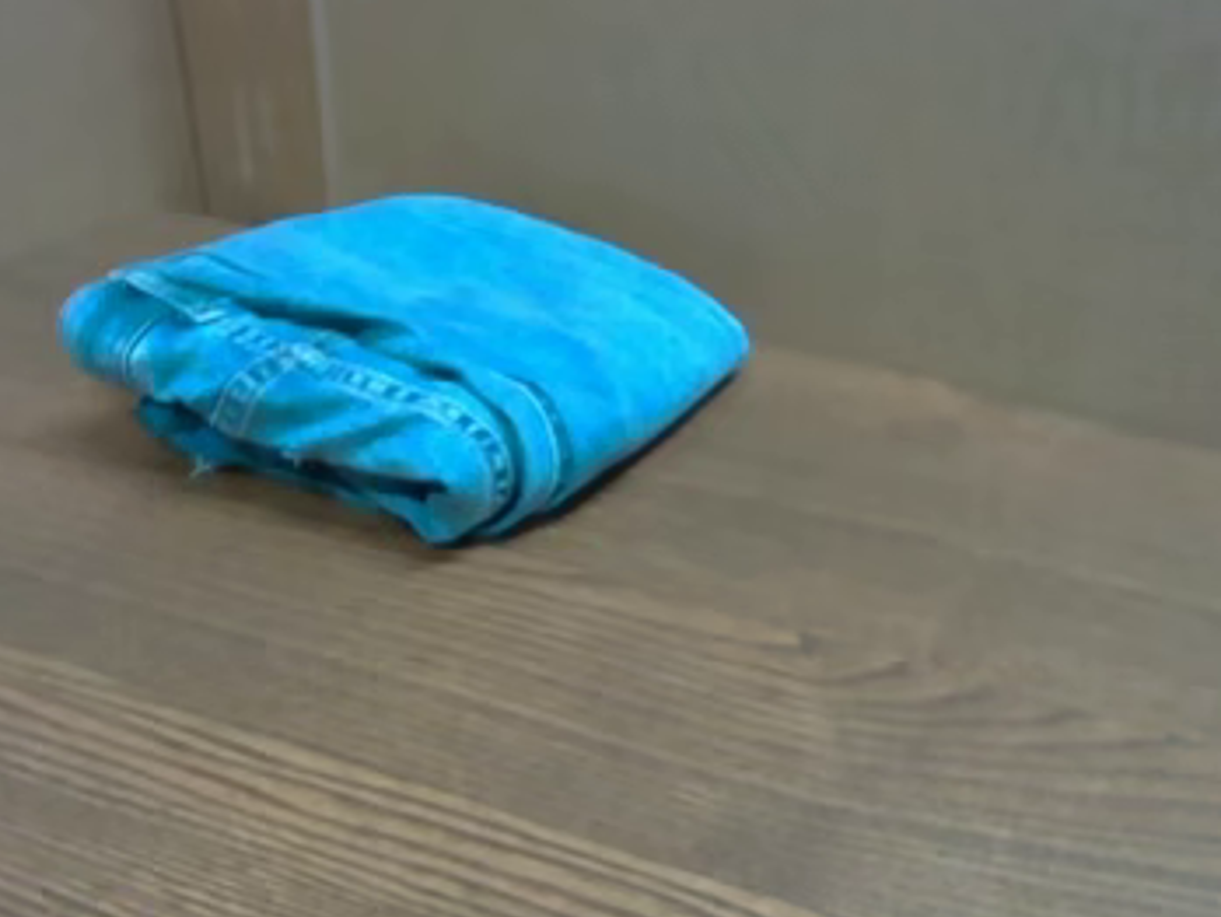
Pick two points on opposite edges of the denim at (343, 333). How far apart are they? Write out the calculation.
True size ~ 21.3 cm
Endpoints: (134, 264), (651, 436)
Size in the image = sqrt((651 - 134)**2 + (436 - 264)**2) = 545 px
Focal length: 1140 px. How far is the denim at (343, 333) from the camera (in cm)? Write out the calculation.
Distance = focal length * true size / size in the image = 1140 * 21.3 / 545 = 44.6 cm
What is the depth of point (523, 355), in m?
0.451
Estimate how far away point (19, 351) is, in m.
0.527
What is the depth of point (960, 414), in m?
0.582
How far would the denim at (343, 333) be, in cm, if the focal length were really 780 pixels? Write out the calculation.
Distance = focal length * true size / size in the image = 780 * 21.3 / 545 = 30.5 cm
